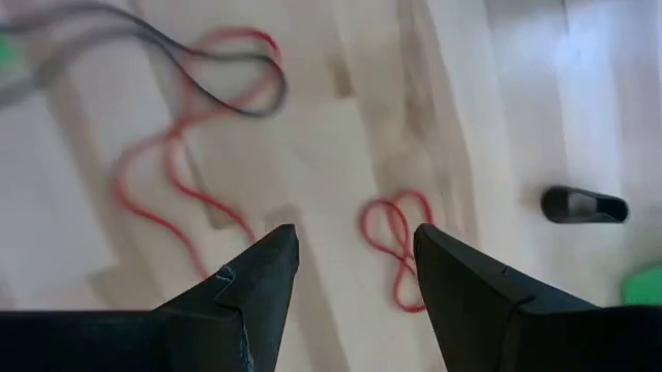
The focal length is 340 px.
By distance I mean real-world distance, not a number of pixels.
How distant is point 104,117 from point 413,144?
0.148m

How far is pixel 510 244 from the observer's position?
0.699 ft

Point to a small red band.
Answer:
(398, 248)

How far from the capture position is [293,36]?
16.0 cm

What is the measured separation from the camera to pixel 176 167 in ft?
0.504

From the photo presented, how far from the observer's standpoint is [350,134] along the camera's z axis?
174 millimetres

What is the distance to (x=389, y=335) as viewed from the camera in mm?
197

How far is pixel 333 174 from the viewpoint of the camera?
0.175m

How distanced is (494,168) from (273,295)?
17.2cm

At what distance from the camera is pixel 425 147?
0.614ft

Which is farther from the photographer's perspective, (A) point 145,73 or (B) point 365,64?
(B) point 365,64

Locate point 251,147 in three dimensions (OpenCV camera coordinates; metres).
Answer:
(-0.037, -0.017, 0.162)

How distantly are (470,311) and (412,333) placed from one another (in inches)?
5.65

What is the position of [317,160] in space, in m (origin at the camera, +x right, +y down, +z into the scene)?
(-0.006, -0.011, 0.171)

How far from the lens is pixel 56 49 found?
0.444ft

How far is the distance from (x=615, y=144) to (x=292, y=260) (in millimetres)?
248

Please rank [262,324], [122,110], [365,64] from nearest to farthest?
[262,324] < [122,110] < [365,64]

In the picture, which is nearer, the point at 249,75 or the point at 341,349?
the point at 249,75
